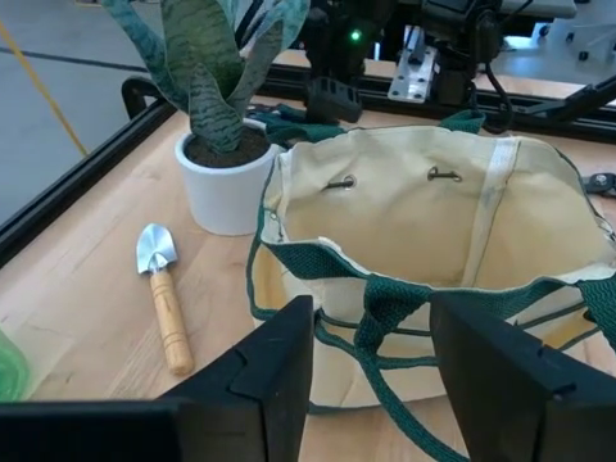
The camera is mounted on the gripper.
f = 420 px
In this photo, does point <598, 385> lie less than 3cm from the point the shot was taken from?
No
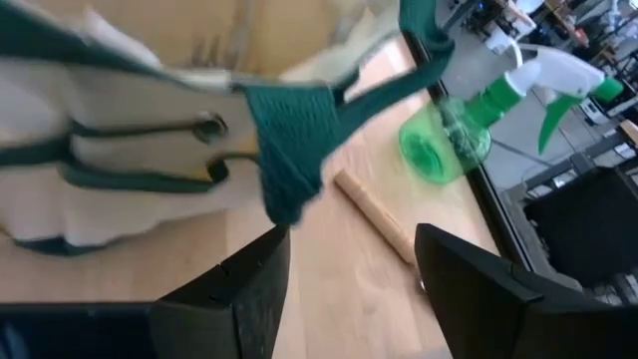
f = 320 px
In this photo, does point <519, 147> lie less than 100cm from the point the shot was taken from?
No
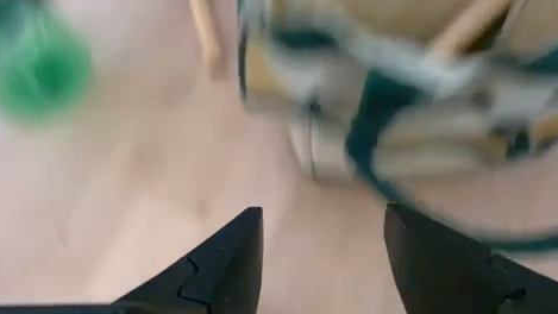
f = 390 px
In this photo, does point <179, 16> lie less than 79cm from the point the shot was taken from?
Yes
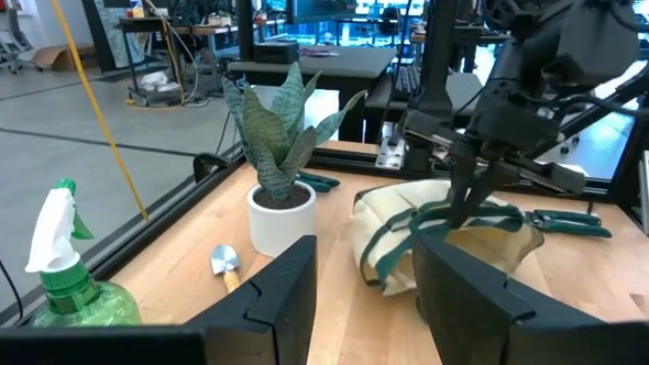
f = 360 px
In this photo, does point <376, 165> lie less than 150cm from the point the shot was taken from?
Yes
